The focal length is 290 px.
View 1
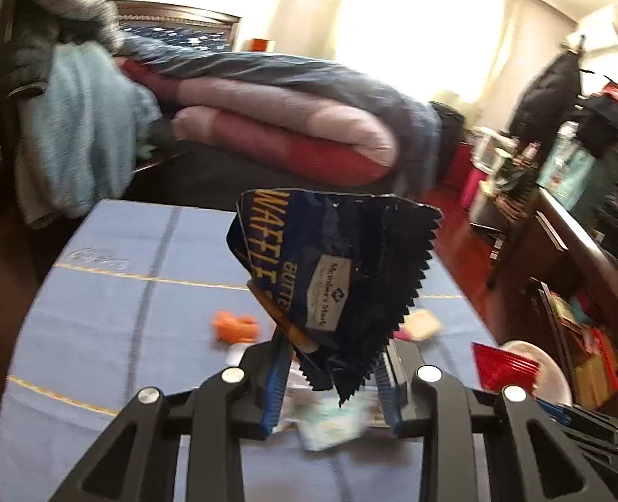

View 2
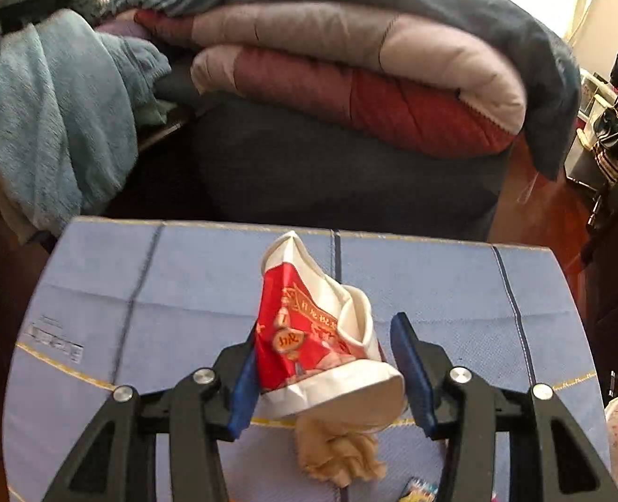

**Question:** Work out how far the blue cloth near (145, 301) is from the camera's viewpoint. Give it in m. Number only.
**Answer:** 0.206

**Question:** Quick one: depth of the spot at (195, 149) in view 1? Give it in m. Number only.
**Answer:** 0.661

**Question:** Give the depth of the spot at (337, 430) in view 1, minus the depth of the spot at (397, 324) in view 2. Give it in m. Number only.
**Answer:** 0.093

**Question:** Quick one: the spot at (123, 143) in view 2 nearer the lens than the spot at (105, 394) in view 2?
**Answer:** no

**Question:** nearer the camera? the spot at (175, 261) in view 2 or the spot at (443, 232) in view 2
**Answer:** spot at (175, 261) in view 2

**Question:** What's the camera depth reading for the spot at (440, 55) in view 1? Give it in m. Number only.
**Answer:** 2.225

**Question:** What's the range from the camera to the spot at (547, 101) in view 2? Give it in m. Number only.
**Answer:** 0.208

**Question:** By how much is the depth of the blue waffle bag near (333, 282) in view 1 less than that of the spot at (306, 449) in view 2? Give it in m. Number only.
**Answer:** 0.049

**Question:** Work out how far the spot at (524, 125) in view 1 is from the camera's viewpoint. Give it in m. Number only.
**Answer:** 1.172

